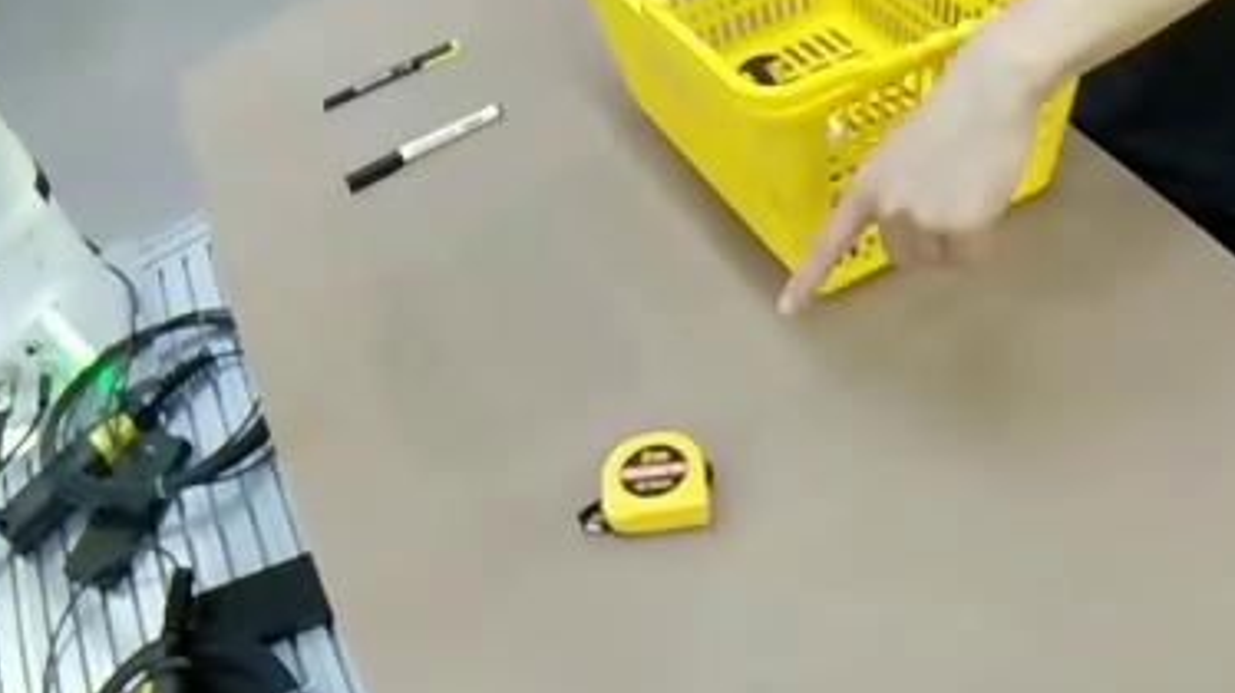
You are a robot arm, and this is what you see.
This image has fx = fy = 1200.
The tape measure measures 62 millimetres across.
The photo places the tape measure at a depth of 664 millimetres.
